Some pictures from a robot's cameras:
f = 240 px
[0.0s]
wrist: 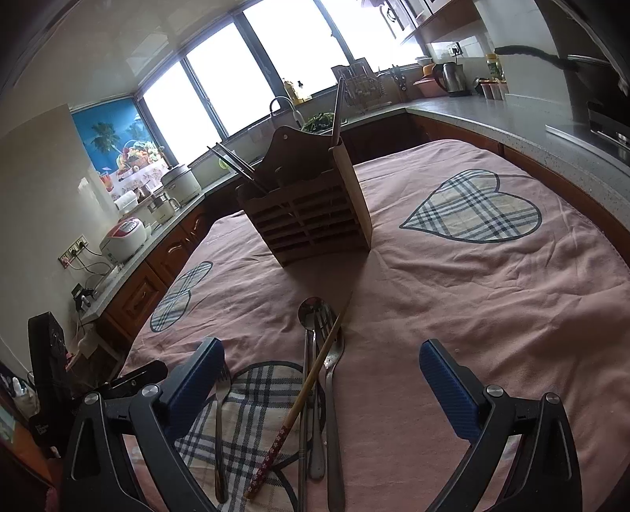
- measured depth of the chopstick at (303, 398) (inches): 7.2
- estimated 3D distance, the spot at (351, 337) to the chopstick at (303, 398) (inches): 2.8
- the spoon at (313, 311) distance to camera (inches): 9.7
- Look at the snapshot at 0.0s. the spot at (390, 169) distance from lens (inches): 19.8
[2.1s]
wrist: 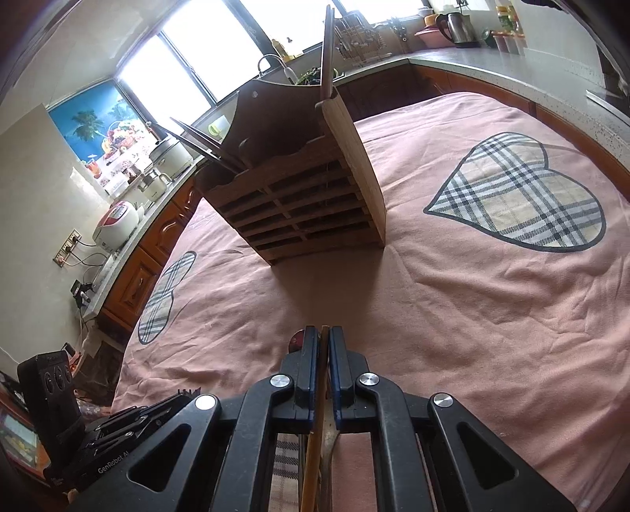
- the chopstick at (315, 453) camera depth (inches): 3.8
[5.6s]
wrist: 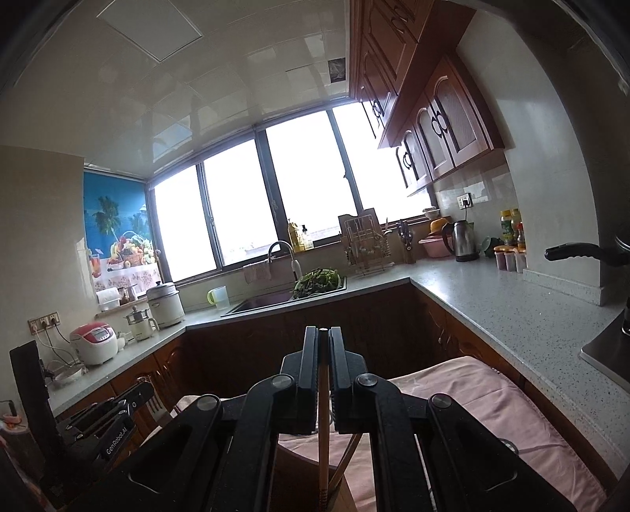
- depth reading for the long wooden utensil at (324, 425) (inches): 4.2
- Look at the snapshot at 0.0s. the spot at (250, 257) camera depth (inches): 17.3
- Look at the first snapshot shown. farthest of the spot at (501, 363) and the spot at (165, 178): spot at (165, 178)
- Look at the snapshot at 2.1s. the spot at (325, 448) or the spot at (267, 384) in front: spot at (267, 384)
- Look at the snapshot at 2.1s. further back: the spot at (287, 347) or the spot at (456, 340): spot at (287, 347)
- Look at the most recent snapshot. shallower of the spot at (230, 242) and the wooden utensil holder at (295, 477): wooden utensil holder at (295, 477)
